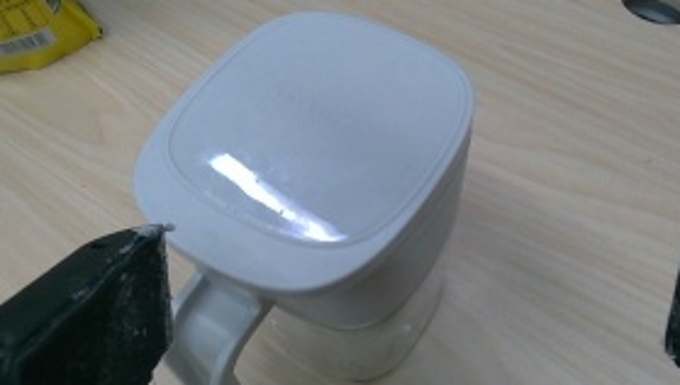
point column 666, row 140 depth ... 26.4 centimeters
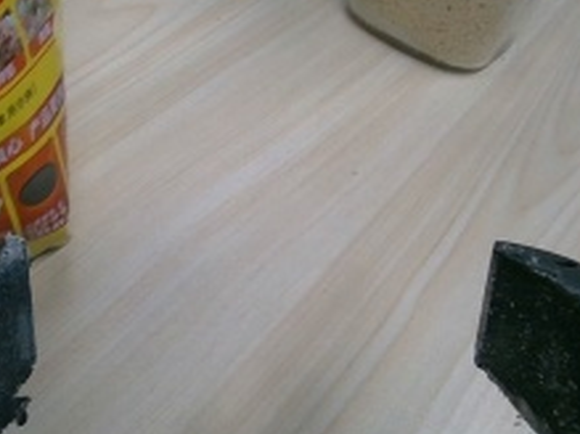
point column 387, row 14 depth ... 25.4 centimeters
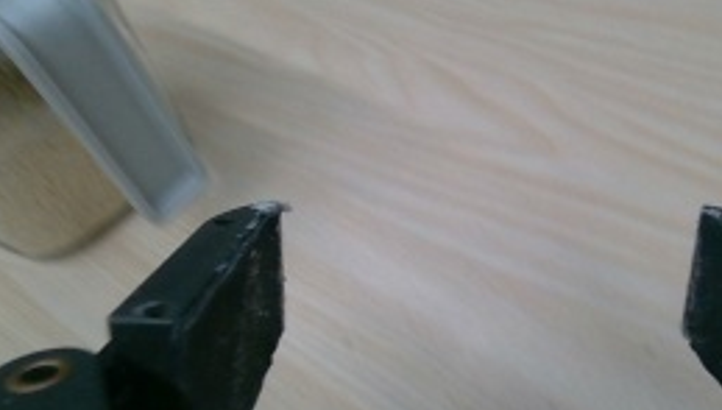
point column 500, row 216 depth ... 18.2 centimeters
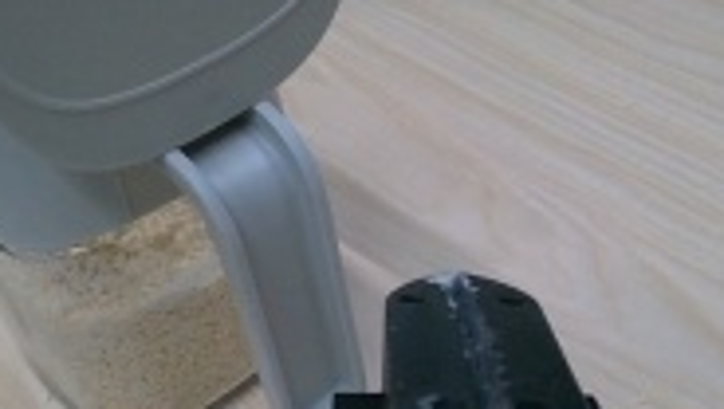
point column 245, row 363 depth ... 21.3 centimeters
